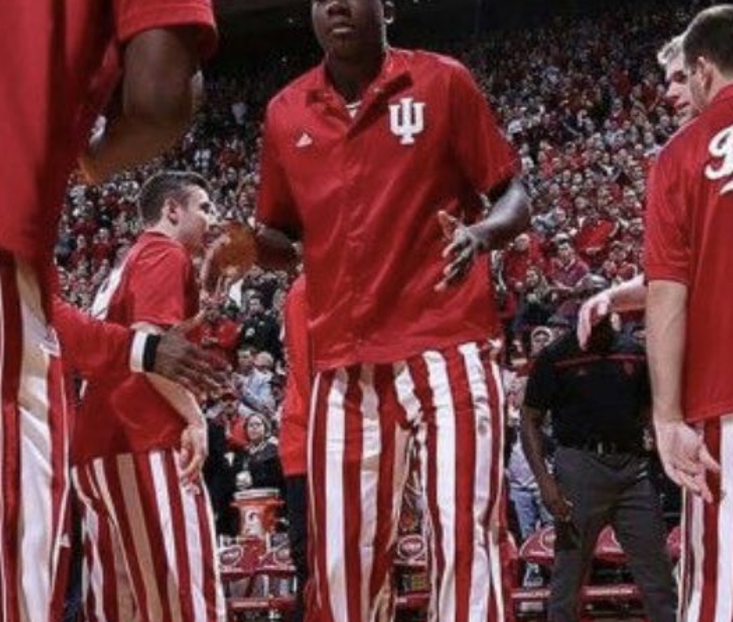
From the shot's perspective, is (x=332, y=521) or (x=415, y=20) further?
(x=415, y=20)

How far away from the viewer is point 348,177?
3.87 meters

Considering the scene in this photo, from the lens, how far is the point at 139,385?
4.31 metres

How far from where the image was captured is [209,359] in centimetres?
247

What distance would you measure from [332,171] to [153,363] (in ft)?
4.71

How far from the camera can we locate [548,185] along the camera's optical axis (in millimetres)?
17691

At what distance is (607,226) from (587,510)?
8.14 metres

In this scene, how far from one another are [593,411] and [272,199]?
129 inches

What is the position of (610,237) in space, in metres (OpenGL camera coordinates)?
(2.17, 0.66, -14.84)

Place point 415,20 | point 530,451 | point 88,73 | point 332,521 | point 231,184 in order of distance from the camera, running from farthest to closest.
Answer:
1. point 415,20
2. point 231,184
3. point 530,451
4. point 332,521
5. point 88,73

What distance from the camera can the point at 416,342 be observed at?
12.1 feet

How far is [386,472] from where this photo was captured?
3709mm

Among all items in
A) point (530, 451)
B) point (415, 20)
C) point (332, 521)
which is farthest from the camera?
point (415, 20)

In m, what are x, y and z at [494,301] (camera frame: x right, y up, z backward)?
(0.29, 0.02, -3.82)

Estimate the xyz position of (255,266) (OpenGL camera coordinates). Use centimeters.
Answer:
(-27, 11, -399)

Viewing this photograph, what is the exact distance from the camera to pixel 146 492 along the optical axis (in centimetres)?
440

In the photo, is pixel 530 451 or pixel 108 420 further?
pixel 530 451

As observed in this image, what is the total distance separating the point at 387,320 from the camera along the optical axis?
3734mm

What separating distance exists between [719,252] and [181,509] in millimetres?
1626

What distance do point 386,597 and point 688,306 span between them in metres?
0.99

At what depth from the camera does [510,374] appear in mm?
11085

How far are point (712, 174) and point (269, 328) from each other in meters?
9.89

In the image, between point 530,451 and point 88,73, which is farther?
point 530,451
